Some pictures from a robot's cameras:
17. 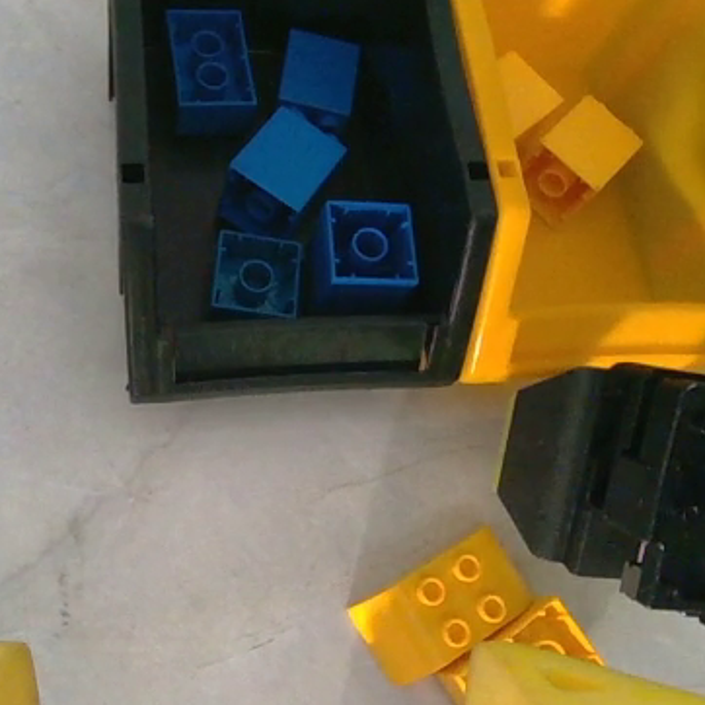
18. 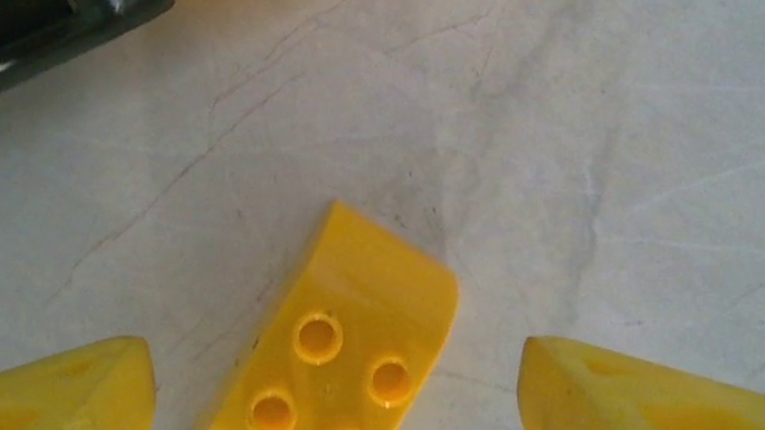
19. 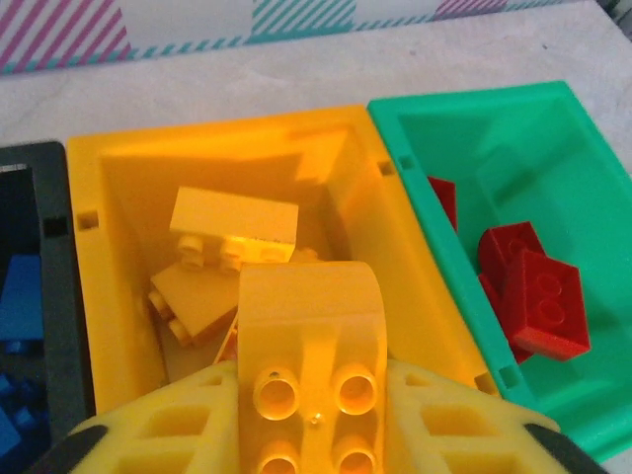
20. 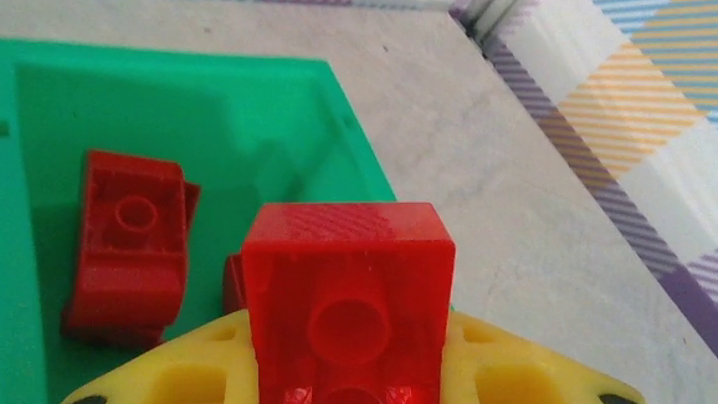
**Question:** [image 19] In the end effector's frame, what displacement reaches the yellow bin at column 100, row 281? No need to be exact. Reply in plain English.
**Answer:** 7 cm left, 1 cm up and 3 cm forward from the fingertips.

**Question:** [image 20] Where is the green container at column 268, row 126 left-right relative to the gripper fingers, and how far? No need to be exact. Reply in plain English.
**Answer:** I'd say 3 cm left.

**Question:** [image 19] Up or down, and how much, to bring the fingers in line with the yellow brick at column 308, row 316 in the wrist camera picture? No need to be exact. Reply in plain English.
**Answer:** Should be 2 cm up.

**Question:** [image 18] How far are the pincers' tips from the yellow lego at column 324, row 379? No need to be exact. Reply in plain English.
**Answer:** approx 2 cm

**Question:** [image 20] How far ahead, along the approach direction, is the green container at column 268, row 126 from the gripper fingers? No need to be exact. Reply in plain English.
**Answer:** About 13 cm, forward only.

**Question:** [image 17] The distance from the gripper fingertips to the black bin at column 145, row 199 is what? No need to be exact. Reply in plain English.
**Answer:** Approximately 17 cm.

